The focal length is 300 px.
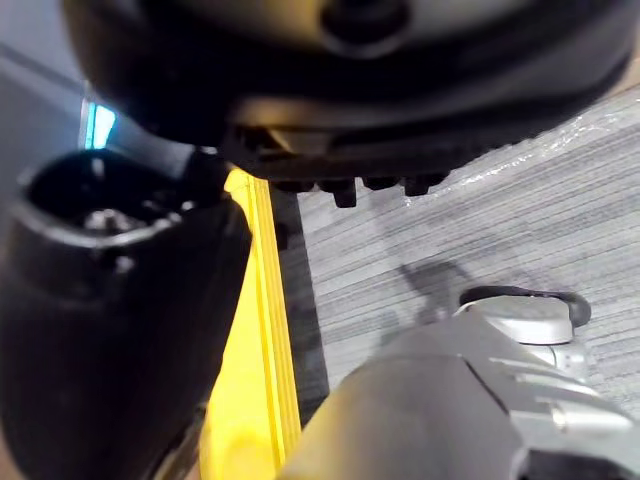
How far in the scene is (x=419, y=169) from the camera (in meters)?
0.069

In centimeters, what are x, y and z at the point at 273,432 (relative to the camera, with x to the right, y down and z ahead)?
(-9.3, 32.1, 51.6)

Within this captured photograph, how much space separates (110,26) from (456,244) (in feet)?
2.099

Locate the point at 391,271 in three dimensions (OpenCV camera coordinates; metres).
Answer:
(0.142, 0.059, 0.668)

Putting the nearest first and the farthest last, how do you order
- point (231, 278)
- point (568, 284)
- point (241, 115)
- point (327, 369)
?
point (241, 115) → point (231, 278) → point (568, 284) → point (327, 369)

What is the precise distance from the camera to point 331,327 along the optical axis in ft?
2.360

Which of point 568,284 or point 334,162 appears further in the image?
point 568,284

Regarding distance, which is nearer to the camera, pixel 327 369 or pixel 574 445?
pixel 574 445

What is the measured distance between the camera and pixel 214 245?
61 mm

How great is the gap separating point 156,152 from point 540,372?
0.161 metres

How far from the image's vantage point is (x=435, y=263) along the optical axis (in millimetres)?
623

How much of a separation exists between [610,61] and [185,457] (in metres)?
0.135

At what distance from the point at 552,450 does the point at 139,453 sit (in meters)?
0.104

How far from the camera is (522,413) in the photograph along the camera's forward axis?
0.097m

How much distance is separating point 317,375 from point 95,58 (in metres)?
0.755

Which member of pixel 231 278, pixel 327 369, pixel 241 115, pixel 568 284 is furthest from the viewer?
pixel 327 369

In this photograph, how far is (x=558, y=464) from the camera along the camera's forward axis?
0.264 ft

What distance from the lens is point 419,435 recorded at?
8.2 cm

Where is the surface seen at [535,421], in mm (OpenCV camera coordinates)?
(65, 55, 94)

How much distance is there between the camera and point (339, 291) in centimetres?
72.3

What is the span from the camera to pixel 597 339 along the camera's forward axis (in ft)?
1.594

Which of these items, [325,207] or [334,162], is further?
[325,207]

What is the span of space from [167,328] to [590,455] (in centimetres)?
11.8
